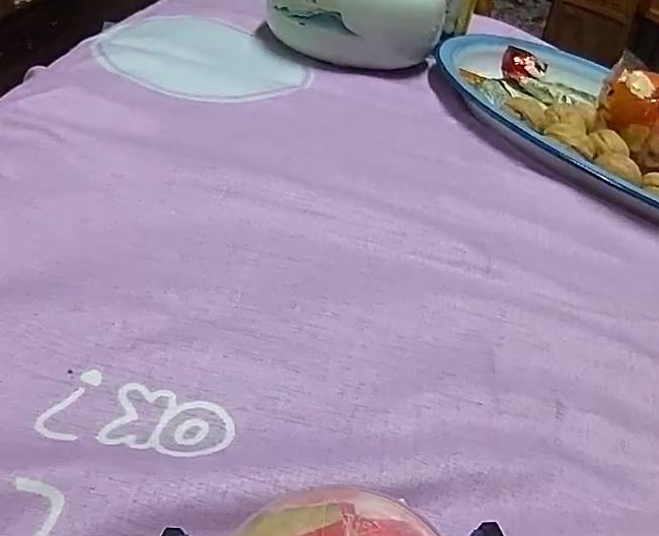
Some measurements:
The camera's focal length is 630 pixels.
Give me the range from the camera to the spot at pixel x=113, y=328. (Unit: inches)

about 7.9 inches

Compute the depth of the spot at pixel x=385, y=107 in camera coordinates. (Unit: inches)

about 15.5 inches

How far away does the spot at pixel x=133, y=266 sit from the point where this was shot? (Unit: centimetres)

about 22.7 centimetres

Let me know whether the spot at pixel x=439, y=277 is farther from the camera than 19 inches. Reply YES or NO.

NO

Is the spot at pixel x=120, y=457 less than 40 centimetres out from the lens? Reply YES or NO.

YES

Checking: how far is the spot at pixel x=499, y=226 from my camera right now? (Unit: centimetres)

about 30.1 centimetres

